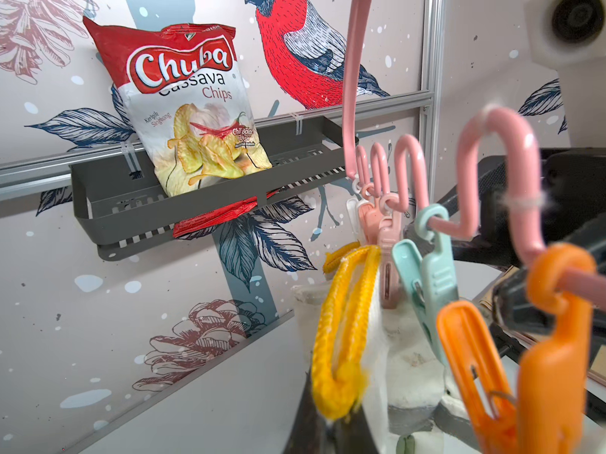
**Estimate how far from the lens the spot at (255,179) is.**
35.7 centimeters or so.

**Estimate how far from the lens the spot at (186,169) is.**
35.5 centimeters or so.

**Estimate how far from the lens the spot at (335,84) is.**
58.2 centimeters or so.

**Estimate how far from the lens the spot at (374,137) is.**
70.2 centimeters or so.

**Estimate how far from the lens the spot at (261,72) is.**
49.7 centimeters or so.

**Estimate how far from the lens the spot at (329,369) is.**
6.8 centimeters or so.

